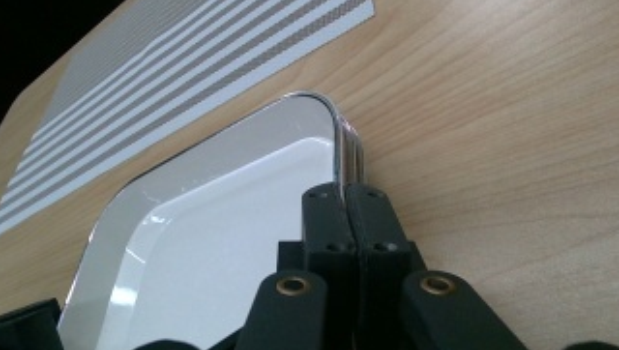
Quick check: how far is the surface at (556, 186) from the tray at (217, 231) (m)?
0.135

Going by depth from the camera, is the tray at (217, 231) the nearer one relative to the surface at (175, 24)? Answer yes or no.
yes

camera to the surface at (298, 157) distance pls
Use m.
0.181

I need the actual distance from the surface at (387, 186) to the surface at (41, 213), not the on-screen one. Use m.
0.330

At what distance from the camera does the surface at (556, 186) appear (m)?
0.119

